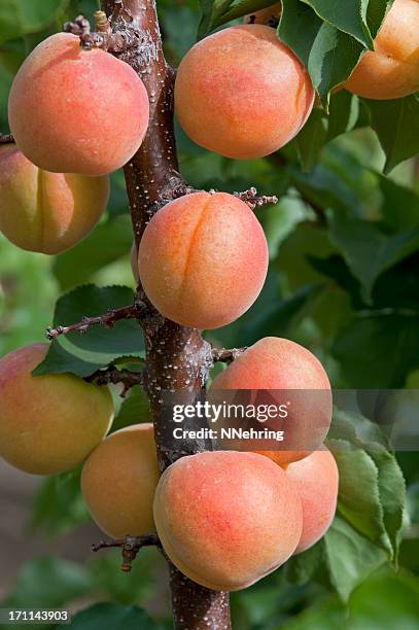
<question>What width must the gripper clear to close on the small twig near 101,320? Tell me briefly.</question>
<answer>For the small twig near 101,320, the width is 0.005 m.</answer>
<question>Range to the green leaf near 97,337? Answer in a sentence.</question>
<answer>Seen from the camera, the green leaf near 97,337 lies at a depth of 0.575 m.</answer>
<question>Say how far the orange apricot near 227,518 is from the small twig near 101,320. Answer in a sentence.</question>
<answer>A straight line from the orange apricot near 227,518 to the small twig near 101,320 would be 0.081 m long.</answer>
